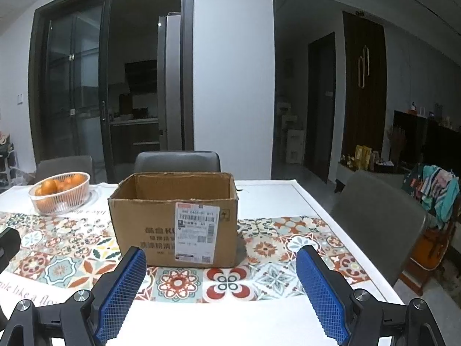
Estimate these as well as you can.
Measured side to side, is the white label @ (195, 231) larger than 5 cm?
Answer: Yes
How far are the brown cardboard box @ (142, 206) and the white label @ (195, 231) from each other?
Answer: Straight line: 10.2 cm.
